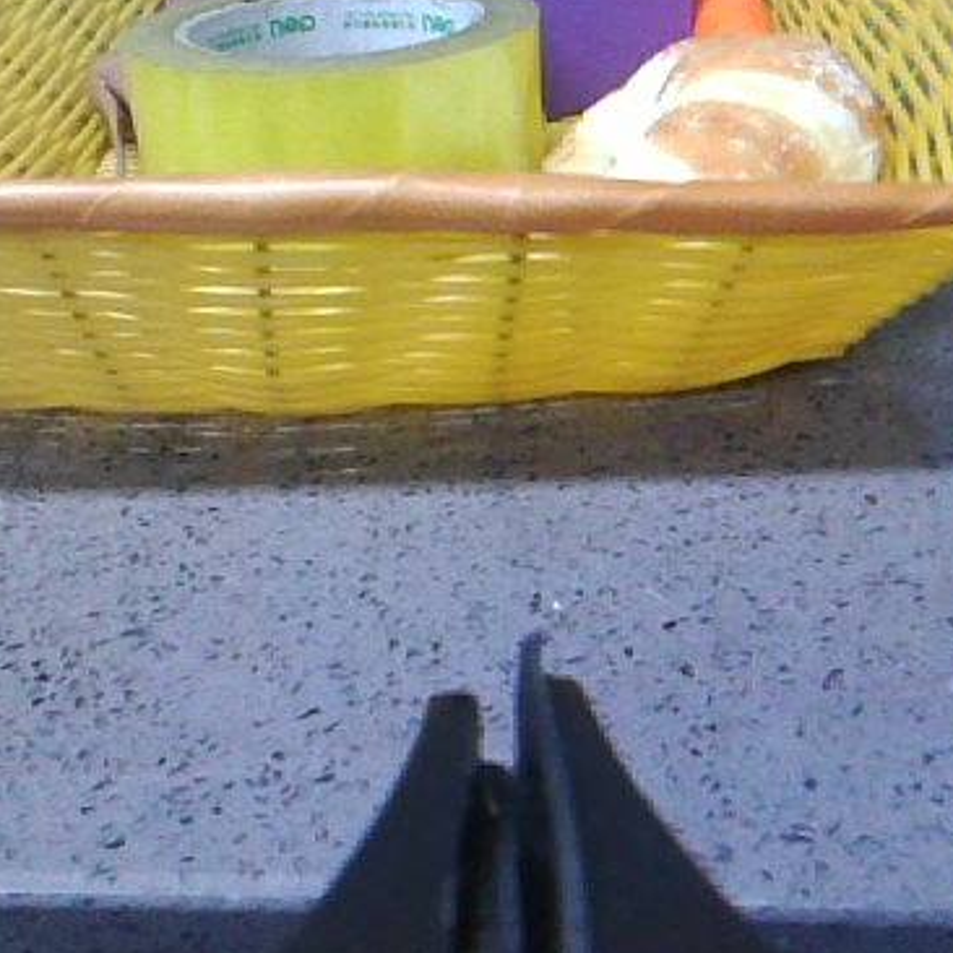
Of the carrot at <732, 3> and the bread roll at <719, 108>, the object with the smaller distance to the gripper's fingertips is the bread roll.
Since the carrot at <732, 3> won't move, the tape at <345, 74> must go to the right in the image to meet it.
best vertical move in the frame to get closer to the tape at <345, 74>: up
